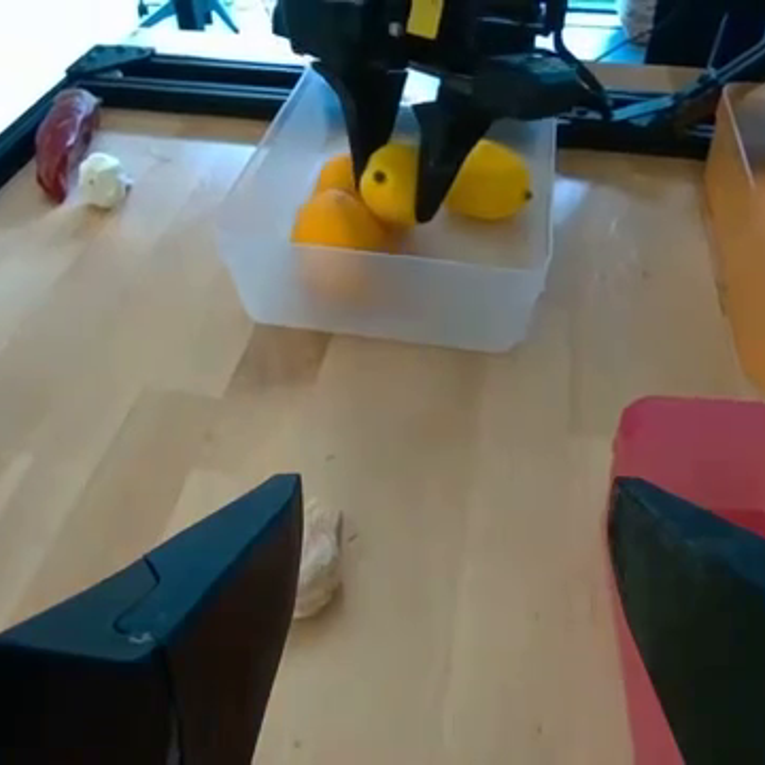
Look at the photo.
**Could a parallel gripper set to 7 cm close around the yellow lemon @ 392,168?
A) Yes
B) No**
A

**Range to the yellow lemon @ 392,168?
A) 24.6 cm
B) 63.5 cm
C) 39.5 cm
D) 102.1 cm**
C

